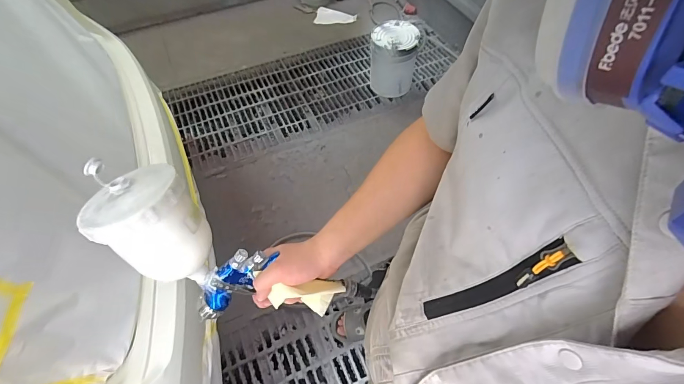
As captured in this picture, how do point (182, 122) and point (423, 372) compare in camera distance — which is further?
point (182, 122)

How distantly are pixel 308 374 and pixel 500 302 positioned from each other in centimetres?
119.7

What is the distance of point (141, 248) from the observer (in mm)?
340

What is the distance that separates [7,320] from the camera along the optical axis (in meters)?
0.47

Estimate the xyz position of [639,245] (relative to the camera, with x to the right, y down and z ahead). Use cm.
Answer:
(13.7, 2.5, 15.4)

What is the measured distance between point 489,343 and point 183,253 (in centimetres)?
31.1

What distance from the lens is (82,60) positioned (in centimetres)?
91.8

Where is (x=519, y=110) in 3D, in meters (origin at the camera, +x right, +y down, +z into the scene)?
(0.118, -0.054, 0.220)

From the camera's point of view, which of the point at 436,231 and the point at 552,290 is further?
the point at 436,231

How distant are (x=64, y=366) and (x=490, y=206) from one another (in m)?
0.66

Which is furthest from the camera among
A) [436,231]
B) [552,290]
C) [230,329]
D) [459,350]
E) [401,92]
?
[401,92]

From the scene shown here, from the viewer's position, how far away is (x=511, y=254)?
0.24 m

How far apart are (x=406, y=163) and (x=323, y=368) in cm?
109.8

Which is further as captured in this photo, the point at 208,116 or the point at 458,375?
the point at 208,116

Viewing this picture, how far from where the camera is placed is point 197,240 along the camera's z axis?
0.37 m

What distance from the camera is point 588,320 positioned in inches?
7.78

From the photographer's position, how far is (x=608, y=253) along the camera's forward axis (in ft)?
0.59

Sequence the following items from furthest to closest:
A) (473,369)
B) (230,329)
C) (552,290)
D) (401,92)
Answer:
(401,92) → (230,329) → (473,369) → (552,290)

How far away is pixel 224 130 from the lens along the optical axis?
1897mm

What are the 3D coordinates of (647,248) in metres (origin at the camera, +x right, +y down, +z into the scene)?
(0.139, 0.026, 0.152)

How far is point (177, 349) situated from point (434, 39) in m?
2.27

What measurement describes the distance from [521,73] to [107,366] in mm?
733

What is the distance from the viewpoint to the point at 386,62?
1.83 meters
